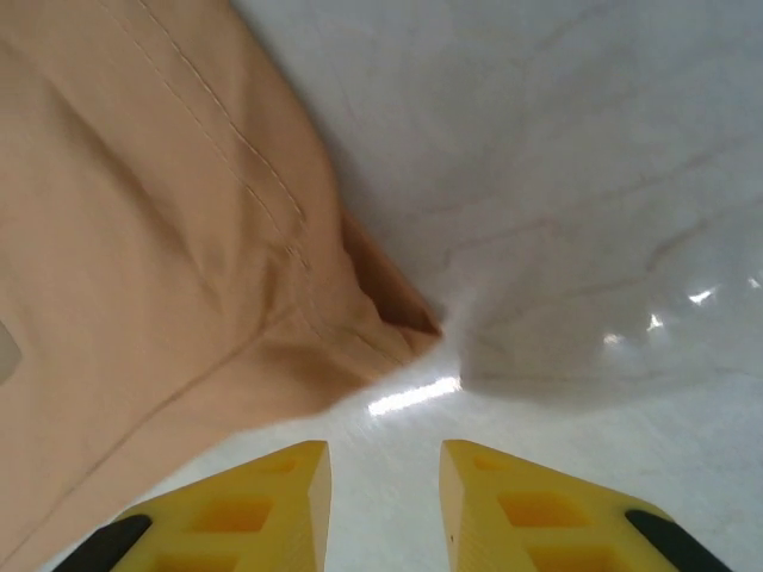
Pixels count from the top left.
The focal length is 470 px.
the shirt at [143, 238] up/down offset (gripper frame): Up by 35 mm.
the shirt at [143, 238] left or right of hand: Left.
